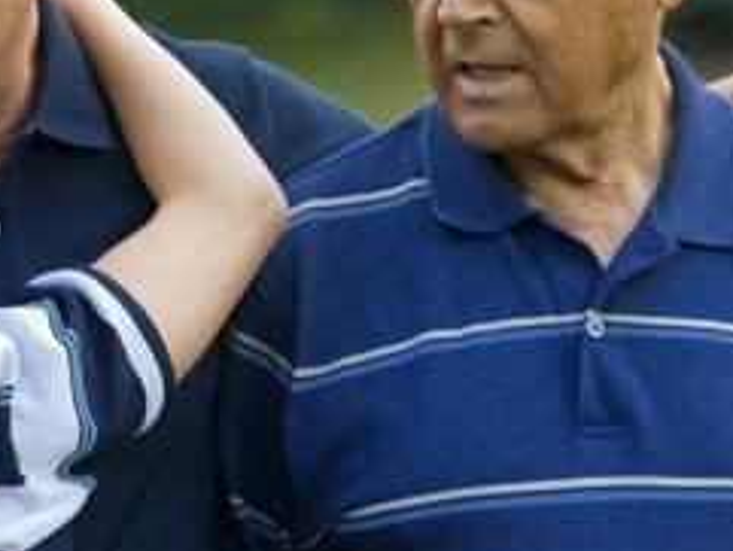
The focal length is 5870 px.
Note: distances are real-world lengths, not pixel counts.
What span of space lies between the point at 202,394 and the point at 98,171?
0.27m

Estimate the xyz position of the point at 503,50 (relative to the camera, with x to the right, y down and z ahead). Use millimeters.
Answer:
(131, -216, 5646)

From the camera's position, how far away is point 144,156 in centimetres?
589

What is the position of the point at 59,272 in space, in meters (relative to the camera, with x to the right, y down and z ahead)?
(-0.29, 0.00, 5.54)

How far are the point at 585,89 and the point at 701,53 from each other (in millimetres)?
42757

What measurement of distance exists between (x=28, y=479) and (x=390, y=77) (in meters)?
51.4

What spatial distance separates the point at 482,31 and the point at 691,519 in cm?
51

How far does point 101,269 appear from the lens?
561cm

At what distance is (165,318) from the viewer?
18.2 feet

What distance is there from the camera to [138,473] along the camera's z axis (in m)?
5.75

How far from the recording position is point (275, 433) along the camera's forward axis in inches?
230

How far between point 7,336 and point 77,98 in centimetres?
65

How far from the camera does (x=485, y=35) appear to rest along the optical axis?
5.62 metres

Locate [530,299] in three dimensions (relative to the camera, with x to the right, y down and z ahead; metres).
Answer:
(0.16, 0.02, 5.67)

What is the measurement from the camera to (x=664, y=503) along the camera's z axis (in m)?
5.54

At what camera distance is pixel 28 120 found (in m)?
5.88

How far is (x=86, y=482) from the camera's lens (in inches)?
213

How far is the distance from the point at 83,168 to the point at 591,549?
28.7 inches
